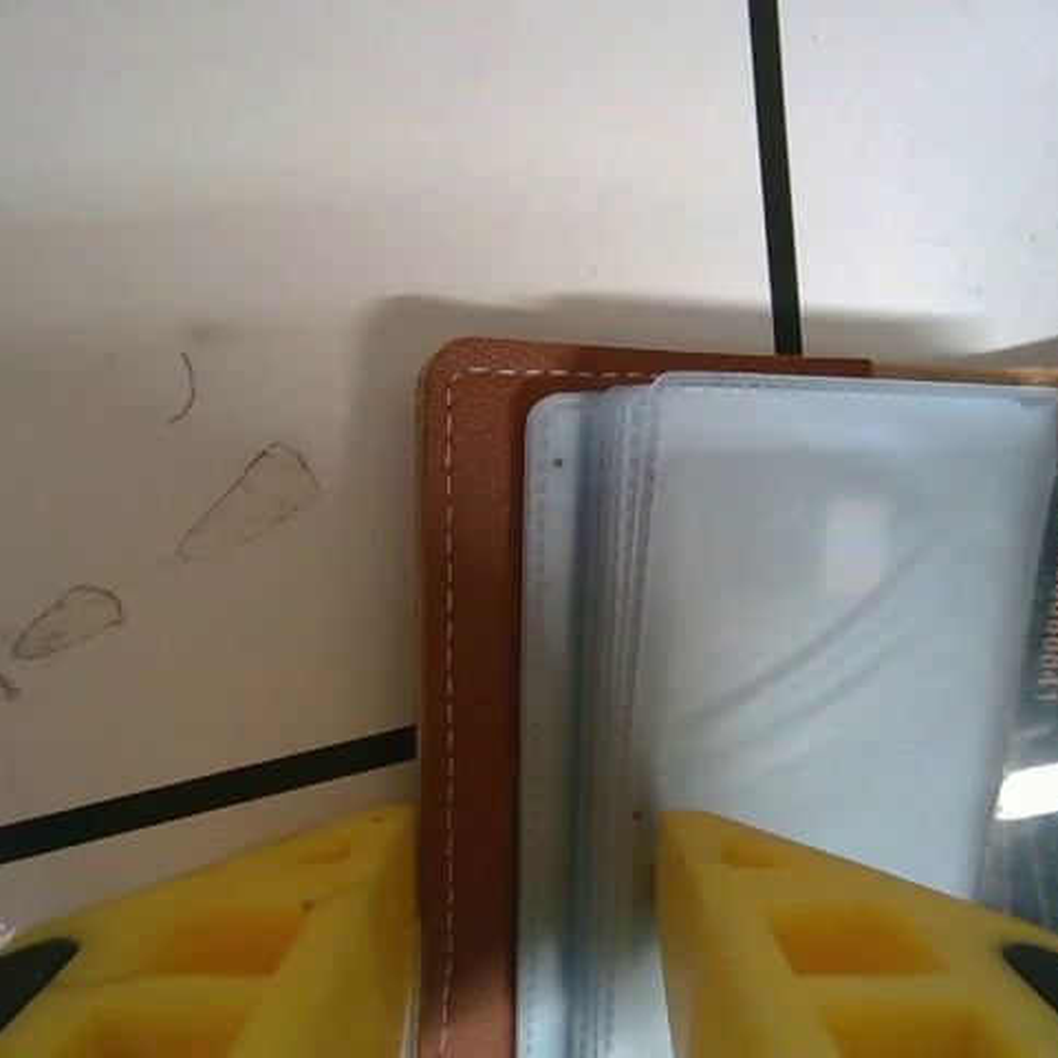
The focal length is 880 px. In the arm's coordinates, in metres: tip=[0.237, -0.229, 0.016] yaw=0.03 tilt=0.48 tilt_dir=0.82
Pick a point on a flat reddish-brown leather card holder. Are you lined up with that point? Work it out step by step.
Flat reddish-brown leather card holder: at (468, 662)
Where the gripper would land: (535, 851)
Gap right in the picture ≈ -0.007 m
Gap up in the picture ≈ 0.021 m
Picture right, in the arm's axes = (cos(yaw), sin(yaw)) = (cos(0.03), sin(0.03)) = (1.000, 0.030)
Picture up, in the arm's axes = (-sin(yaw), cos(yaw)) = (-0.030, 1.000)
Move = gap right × picture right + gap up × picture up = -0.007 × (1.000, 0.030) + 0.021 × (-0.030, 1.000) = (-0.008, 0.021) m
Goal = tip + move = (0.237, -0.229) + (-0.008, 0.021) = (0.229, -0.208) m
Distance to move = √((-0.008)² + 0.021²) = 0.022 m
Lined up (within 0.02 m)? 0.022 ≥ 0.02, so no
